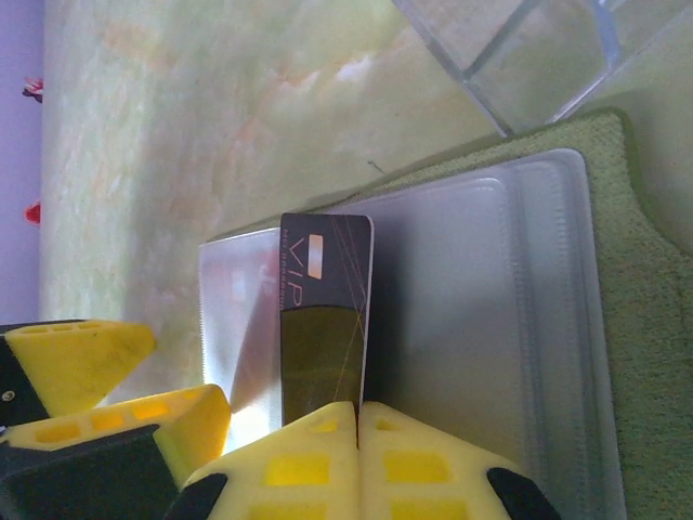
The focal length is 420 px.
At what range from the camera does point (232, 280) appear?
0.17 m

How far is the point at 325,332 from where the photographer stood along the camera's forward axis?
3.99 inches

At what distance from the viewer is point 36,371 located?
0.20 meters

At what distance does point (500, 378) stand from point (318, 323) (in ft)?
0.14

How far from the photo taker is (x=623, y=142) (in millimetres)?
74

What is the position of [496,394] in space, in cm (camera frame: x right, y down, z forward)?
(3.1, 2.9, 9.0)

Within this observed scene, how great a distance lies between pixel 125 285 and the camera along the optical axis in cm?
26.9

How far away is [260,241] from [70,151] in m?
0.35

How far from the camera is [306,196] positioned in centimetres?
13.8

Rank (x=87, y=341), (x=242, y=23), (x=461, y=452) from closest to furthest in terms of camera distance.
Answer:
(x=461, y=452) → (x=242, y=23) → (x=87, y=341)

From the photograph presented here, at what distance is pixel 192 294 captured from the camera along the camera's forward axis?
7.76 inches

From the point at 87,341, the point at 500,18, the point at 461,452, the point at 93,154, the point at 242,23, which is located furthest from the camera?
the point at 93,154

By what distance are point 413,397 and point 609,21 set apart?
89 mm

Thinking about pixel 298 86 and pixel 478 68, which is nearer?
pixel 478 68

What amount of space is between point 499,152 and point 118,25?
1.047 feet

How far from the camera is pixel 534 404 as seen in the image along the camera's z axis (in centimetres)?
8.4

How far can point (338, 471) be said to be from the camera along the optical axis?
6.4cm

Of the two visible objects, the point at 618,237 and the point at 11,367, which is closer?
the point at 618,237

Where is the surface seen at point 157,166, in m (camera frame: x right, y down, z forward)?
(-0.107, -0.053, 0.235)

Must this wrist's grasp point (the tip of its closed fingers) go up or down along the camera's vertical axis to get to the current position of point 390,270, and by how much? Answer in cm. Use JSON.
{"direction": "up", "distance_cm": 3.4}

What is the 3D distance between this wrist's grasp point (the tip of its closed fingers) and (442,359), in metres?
0.03

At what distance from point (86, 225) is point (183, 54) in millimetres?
201

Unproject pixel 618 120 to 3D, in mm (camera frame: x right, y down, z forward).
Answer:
(48, -25, 75)

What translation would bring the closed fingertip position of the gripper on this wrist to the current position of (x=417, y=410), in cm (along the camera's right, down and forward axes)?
(1.5, 0.1, 1.2)

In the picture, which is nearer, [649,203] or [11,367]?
[649,203]

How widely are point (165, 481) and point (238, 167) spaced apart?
113 millimetres

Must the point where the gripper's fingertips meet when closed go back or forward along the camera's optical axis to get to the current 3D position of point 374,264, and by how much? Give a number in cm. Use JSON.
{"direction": "forward", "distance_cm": 2.3}
